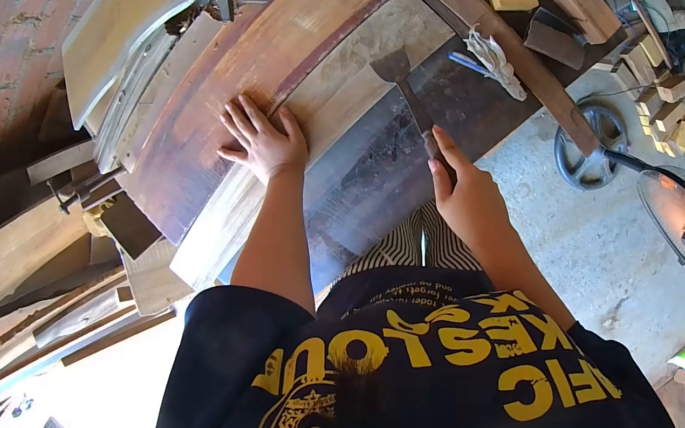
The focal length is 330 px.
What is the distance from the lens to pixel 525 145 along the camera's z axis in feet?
3.862

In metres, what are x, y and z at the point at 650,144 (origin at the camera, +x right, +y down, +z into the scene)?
(1.456, -0.373, 1.054)

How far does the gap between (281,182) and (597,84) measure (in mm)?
1352

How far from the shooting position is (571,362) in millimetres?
180

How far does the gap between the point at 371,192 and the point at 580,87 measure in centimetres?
113.7

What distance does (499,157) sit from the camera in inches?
47.36

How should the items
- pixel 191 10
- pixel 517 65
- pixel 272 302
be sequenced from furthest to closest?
pixel 191 10, pixel 517 65, pixel 272 302

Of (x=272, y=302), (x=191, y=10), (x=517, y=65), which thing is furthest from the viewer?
(x=191, y=10)

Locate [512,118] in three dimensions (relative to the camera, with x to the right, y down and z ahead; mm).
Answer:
(259, -153, 452)

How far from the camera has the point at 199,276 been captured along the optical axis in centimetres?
62.3

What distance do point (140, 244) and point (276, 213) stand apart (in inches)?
23.87

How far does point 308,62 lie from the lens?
452mm

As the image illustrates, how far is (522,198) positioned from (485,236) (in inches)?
43.21

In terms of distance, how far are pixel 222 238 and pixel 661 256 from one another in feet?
7.146

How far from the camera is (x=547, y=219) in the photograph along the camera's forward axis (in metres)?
1.276

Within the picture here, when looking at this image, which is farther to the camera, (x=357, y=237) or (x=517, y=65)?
(x=357, y=237)

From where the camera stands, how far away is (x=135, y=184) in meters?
0.566

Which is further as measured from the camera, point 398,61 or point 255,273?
point 398,61

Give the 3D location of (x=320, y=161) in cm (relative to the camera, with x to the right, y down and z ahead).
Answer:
(-3.6, -8.3, 52.1)

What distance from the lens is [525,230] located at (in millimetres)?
1301

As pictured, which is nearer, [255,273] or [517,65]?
[255,273]

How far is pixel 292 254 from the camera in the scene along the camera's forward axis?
367 millimetres

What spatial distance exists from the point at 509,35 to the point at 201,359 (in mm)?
527
